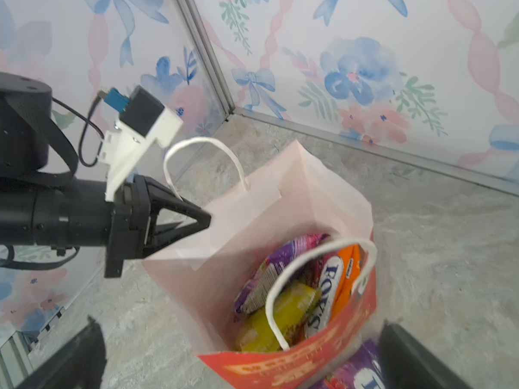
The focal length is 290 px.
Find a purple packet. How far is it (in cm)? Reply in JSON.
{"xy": [252, 297], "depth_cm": 36.4}
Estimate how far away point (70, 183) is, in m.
0.25
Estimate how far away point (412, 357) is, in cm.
8.3
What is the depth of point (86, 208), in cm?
24.6
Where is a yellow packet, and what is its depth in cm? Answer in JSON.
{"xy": [298, 299], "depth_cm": 33.9}
